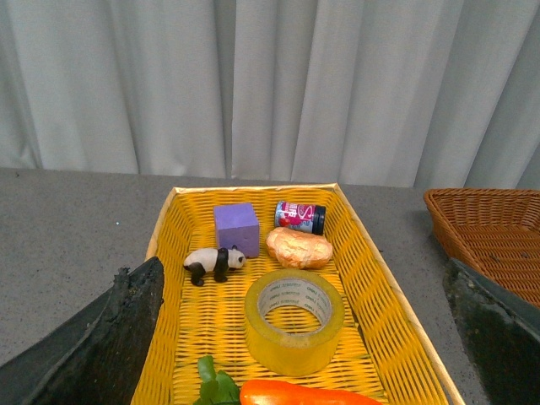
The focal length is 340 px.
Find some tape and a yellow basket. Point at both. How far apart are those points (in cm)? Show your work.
Tape: pixel (295, 354), depth ≈ 32.9 cm
Yellow basket: pixel (386, 360), depth ≈ 35.4 cm
Gap across the image ≈ 10.0 cm
Depth gap = 35.4 - 32.9 = 2.5 cm
Distance = sqrt(gap across the image^2 + depth gap^2) = sqrt(10.0^2 + 2.5^2) = 10.3 cm
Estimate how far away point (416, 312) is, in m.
0.435
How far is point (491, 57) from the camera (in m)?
0.585
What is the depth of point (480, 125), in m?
0.643
